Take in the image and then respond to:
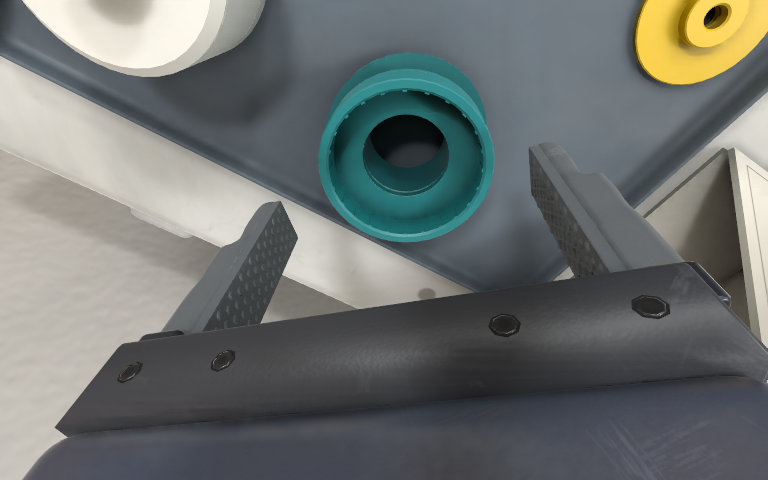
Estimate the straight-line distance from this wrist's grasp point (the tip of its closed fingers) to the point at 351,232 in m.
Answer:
0.11

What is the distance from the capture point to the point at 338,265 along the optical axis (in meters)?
0.28

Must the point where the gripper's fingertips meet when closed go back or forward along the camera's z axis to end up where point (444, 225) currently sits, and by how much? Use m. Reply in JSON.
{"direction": "forward", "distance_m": 0.031}

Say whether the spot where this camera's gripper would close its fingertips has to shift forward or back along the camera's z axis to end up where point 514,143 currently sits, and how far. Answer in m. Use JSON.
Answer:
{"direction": "forward", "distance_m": 0.056}

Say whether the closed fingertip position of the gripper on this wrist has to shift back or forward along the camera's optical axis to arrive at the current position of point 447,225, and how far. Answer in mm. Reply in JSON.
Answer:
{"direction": "forward", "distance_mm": 30}

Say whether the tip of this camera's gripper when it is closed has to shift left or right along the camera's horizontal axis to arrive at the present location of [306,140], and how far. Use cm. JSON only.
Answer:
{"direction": "left", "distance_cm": 5.2}

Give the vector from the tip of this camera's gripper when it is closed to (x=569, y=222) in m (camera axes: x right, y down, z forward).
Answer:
(0.043, 0.013, -0.052)

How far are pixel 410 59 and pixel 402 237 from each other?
0.275 feet

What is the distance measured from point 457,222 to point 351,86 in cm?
8.3

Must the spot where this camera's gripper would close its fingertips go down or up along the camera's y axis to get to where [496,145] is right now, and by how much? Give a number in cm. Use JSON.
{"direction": "up", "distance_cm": 3.5}

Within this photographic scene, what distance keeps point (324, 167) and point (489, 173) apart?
0.07m

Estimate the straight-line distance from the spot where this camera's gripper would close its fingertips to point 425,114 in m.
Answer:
0.04

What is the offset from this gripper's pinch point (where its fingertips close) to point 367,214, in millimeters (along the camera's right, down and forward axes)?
(-16, 5, 41)

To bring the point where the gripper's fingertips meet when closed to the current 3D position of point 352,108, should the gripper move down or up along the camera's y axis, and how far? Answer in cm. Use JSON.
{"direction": "up", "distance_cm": 3.6}

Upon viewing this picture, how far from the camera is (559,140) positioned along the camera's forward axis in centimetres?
20.8

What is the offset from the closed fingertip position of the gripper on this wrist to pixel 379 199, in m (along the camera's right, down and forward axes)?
(-0.010, -0.003, 0.041)

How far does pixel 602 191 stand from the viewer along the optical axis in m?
0.10

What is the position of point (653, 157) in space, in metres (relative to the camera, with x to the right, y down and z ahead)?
(0.148, -0.045, 0.210)

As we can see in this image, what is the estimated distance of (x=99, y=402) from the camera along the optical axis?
70 millimetres

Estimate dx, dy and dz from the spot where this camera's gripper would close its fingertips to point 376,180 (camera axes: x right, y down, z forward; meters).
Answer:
(-0.011, -0.013, 0.041)
